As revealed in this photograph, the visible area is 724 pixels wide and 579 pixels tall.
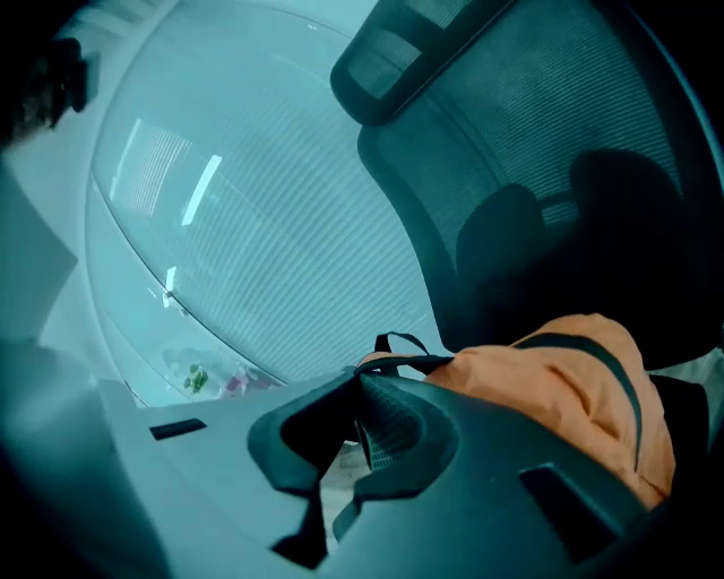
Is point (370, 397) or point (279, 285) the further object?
point (279, 285)

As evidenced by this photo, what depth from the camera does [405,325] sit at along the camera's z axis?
0.575 m

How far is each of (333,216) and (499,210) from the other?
0.373m

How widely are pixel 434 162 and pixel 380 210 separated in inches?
8.45

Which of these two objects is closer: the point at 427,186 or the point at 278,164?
the point at 427,186

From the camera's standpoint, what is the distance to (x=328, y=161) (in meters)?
0.373

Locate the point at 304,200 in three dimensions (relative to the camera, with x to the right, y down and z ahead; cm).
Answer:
(-14.9, -22.8, 41.4)

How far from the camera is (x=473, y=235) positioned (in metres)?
0.216

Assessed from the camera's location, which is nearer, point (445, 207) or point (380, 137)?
point (445, 207)

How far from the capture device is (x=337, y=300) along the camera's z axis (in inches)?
20.94

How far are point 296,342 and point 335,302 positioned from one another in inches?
8.99

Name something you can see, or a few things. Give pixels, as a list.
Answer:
- mesh backrest (544,170)
- orange fabric (566,389)

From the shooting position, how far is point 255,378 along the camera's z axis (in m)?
0.619

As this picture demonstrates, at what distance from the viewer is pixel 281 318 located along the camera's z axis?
555 mm

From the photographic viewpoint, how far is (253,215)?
42.0 centimetres

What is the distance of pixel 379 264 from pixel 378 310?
15.6cm

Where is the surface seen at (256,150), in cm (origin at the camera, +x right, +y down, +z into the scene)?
(-28.3, -36.7, 34.6)

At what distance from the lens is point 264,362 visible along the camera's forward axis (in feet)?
2.103
